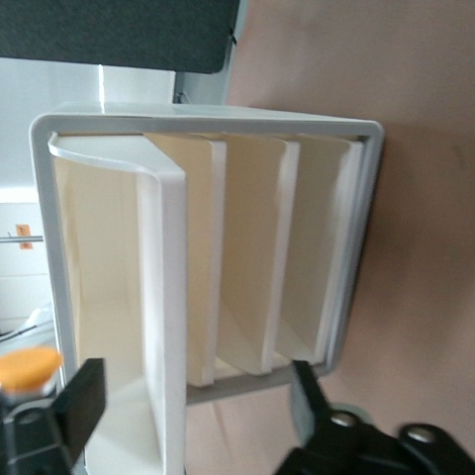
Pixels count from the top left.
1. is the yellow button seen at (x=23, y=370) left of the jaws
yep
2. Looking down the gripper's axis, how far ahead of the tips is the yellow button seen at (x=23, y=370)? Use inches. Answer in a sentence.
The forward distance from the fingertips along the gripper's pointing direction to the yellow button seen at (x=23, y=370) is 6 inches.
